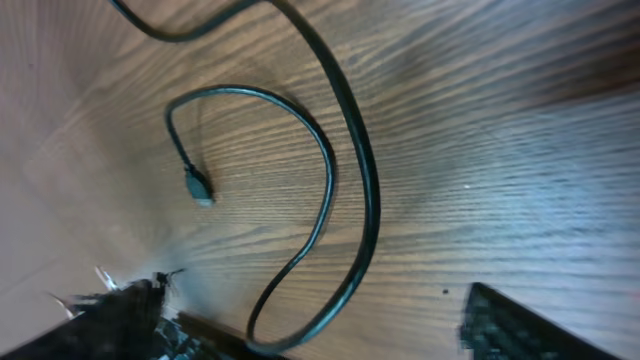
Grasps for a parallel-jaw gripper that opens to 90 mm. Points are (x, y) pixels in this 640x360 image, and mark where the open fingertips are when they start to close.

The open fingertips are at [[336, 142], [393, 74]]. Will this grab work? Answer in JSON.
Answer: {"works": true}

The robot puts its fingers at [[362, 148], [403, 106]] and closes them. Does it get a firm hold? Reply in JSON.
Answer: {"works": true}

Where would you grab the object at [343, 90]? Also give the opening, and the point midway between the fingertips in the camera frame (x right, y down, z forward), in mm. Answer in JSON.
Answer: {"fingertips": [[336, 126], [372, 83]], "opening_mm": 30, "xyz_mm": [16, -32, 144]}

